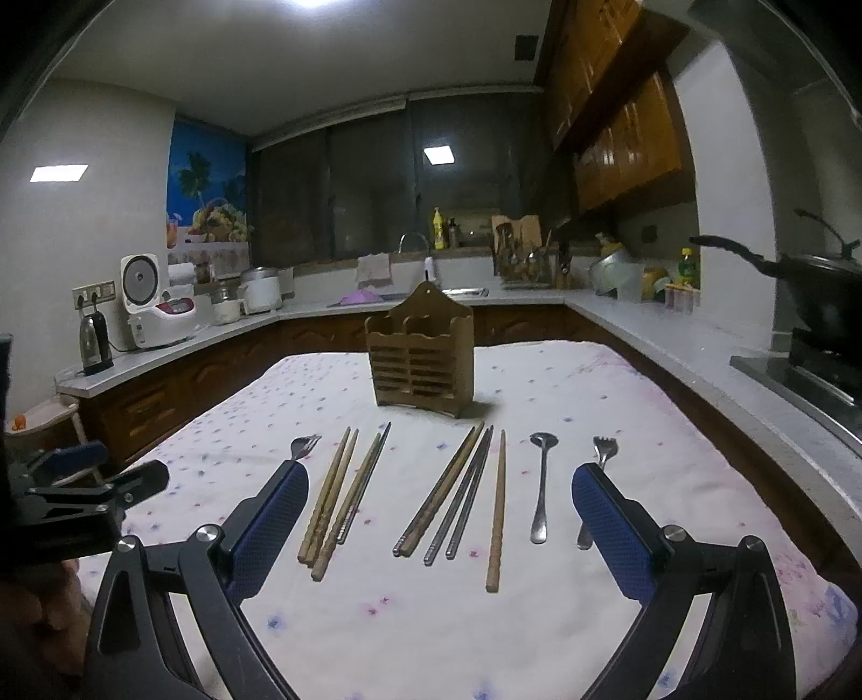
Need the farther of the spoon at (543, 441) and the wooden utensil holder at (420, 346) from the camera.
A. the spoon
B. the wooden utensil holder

B

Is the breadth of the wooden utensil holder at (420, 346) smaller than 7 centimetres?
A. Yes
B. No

B

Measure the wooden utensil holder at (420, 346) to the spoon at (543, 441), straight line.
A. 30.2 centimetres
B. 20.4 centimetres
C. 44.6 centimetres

B

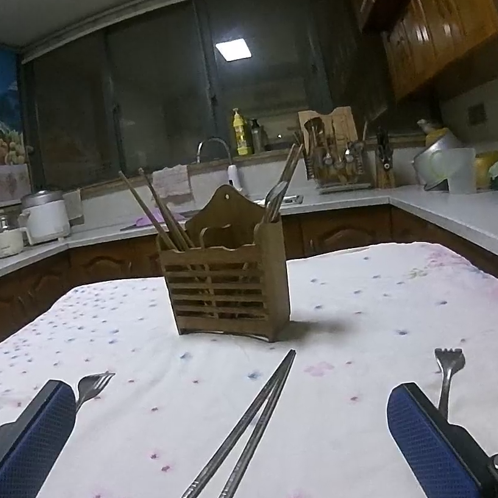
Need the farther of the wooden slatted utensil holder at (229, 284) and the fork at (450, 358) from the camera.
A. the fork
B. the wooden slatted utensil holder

B

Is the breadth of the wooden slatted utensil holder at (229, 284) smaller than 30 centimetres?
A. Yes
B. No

A

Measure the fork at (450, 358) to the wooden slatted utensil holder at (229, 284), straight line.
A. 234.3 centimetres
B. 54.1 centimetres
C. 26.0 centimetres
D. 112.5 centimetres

C

